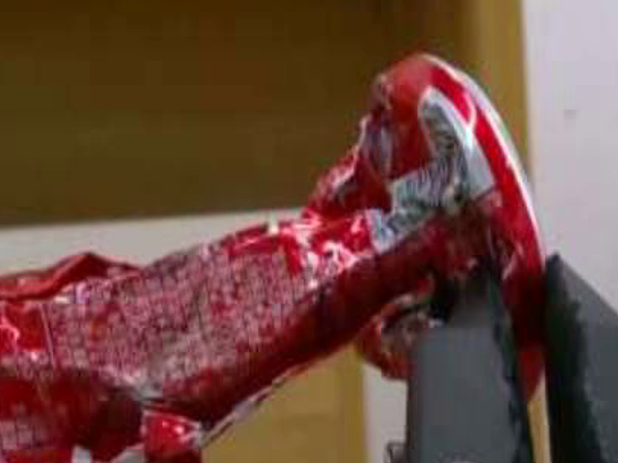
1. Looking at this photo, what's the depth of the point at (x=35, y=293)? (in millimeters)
143 millimeters.
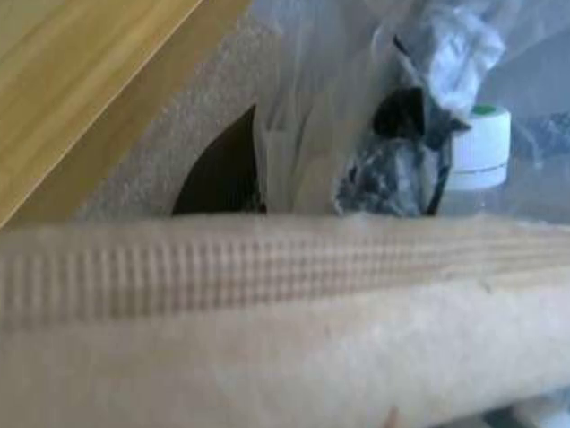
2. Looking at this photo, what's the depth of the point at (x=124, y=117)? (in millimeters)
320 millimeters.
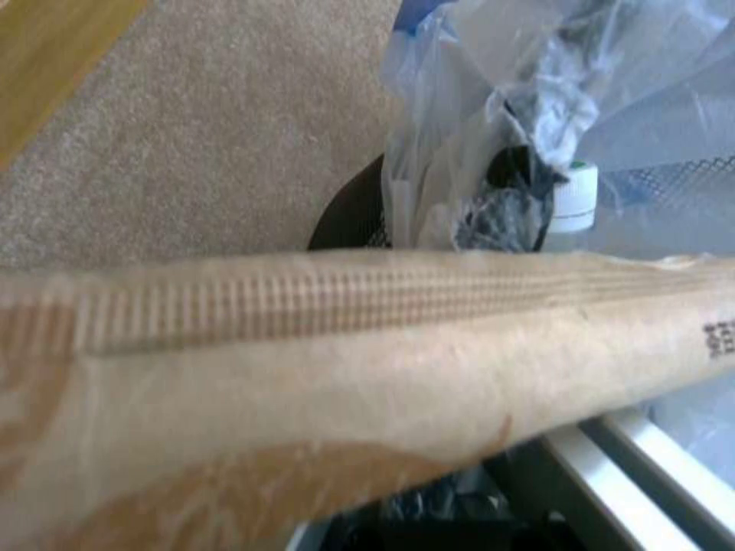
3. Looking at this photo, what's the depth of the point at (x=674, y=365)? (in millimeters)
65 millimeters.
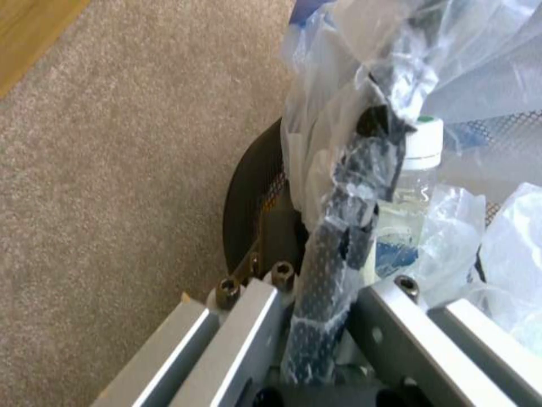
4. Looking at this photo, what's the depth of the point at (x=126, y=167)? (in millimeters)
323 millimeters.
